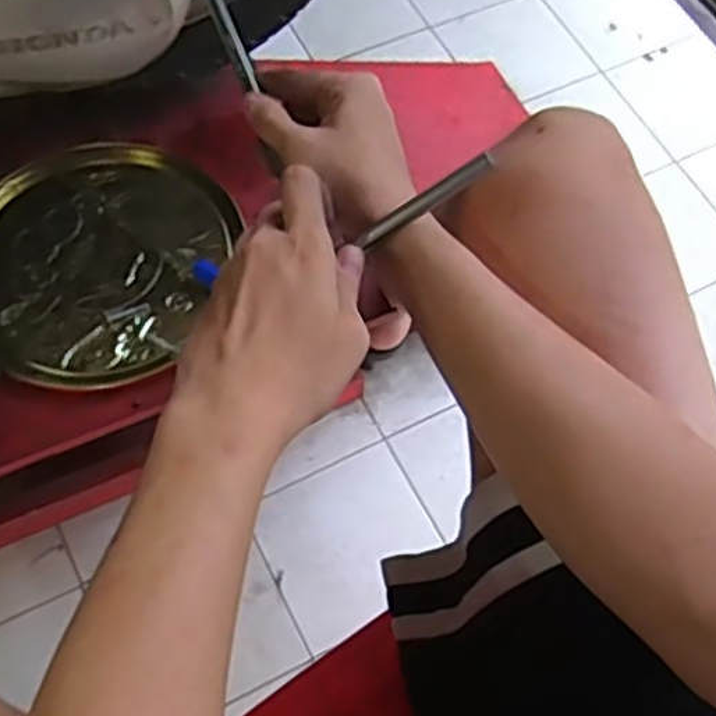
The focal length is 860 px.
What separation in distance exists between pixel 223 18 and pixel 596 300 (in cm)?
28.6

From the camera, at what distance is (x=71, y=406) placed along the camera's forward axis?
2.419 ft

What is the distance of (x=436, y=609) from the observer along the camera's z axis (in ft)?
1.756

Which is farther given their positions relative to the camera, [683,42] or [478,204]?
[683,42]

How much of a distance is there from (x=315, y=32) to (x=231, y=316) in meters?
1.145

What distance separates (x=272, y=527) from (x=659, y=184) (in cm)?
76.4

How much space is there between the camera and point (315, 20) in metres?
1.423

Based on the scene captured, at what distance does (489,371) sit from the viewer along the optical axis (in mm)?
413

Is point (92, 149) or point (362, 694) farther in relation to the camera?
point (92, 149)

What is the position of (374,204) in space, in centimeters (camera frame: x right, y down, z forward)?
(0.8, -7.8, 44.5)

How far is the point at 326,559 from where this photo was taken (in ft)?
3.237

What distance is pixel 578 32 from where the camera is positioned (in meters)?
1.414

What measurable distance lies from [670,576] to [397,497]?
0.676 m

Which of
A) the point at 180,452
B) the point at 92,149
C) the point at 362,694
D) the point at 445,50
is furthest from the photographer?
the point at 445,50

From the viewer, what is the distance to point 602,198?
45.3cm

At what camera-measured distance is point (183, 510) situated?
322mm

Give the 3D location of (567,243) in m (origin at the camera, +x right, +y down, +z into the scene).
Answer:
(0.109, -0.059, 0.447)

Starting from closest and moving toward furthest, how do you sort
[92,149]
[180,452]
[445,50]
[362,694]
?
[180,452]
[362,694]
[92,149]
[445,50]

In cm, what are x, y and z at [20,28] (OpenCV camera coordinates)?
(-21.3, -20.8, 56.3)

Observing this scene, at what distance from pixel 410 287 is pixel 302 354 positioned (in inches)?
3.50

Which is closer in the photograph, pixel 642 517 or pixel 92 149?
pixel 642 517

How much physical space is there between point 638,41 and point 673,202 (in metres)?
0.319

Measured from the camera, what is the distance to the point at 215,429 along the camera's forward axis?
349 mm
